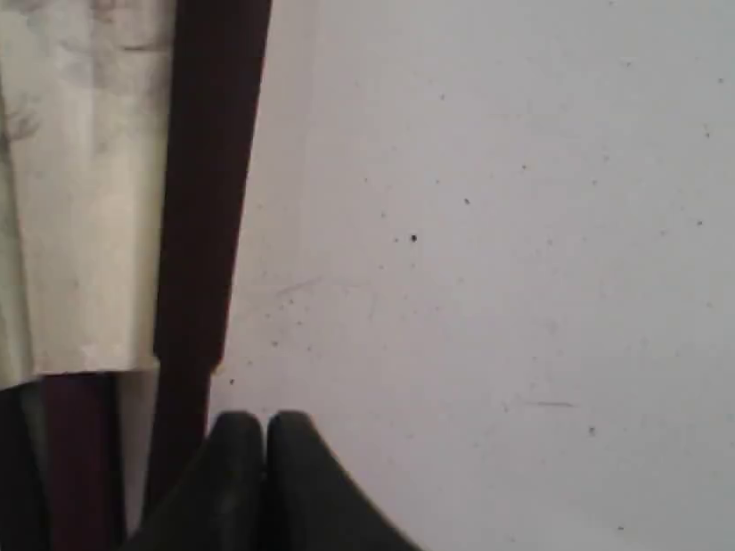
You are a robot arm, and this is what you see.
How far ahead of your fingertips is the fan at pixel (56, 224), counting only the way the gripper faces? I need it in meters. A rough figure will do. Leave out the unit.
0.04
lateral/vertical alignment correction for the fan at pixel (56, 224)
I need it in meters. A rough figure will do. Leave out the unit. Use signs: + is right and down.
-0.04, -0.03
